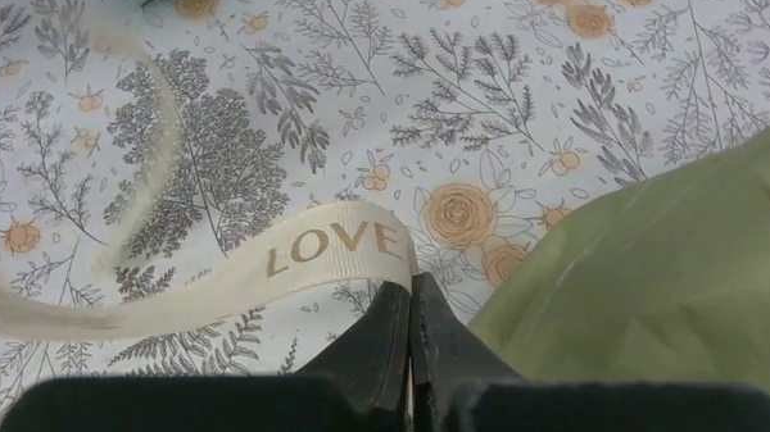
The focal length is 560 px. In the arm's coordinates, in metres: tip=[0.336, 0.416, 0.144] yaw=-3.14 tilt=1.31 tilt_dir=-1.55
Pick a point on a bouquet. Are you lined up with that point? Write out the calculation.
Bouquet: pixel (751, 271)
Spot straight below the gripper: (411, 284)
Error right in the image ≈ 0.097 m
Error up in the image ≈ 0.007 m
Image right, in the arm's axes = (cos(yaw), sin(yaw)) = (cos(-3.14), sin(-3.14)) = (-1.000, -0.002)
Image up, in the arm's axes = (-sin(yaw), cos(yaw)) = (0.002, -1.000)
Move = error right × image right + error up × image up = 0.097 × (-1.000, -0.002) + 0.007 × (0.002, -1.000) = (-0.097, -0.007) m
Goal = tip + move = (0.336, 0.416) + (-0.097, -0.007) = (0.239, 0.409) m
Length of the move = √((-0.097)² + (-0.007)²) = 0.097 m
Lined up (within 0.02 m)? 0.097 ≥ 0.02, so no
